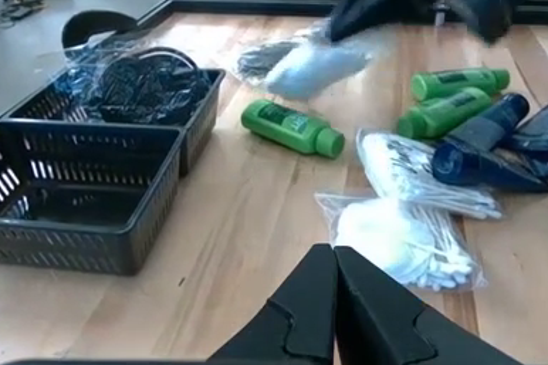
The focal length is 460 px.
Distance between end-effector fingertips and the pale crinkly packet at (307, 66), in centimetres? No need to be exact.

approximately 32 cm

